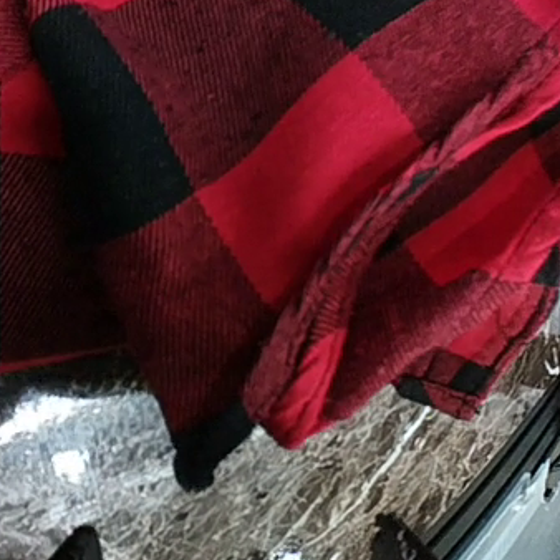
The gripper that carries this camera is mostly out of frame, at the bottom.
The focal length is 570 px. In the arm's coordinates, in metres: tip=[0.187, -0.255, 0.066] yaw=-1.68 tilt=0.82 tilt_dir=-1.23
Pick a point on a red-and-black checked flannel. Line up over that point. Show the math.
Red-and-black checked flannel: pixel (231, 115)
Going straight down, the gripper lands at: (86, 456)
Error right in the picture ≈ 0.009 m
Error up in the picture ≈ 0.076 m
Picture right, in the arm's axes = (cos(yaw), sin(yaw)) = (cos(-1.68), sin(-1.68)) = (-0.109, -0.994)
Picture up, in the arm's axes = (-sin(yaw), cos(yaw)) = (0.994, -0.109)
Move = error right × picture right + error up × picture up = 0.009 × (-0.109, -0.994) + 0.076 × (0.994, -0.109) = (0.075, -0.017) m
Target = tip + move = (0.187, -0.255) + (0.075, -0.017) = (0.262, -0.272) m
Distance to move = √(0.075² + (-0.017)²) = 0.077 m
Lined up to begin with (within 0.02 m)? 0.077 ≥ 0.02, so no
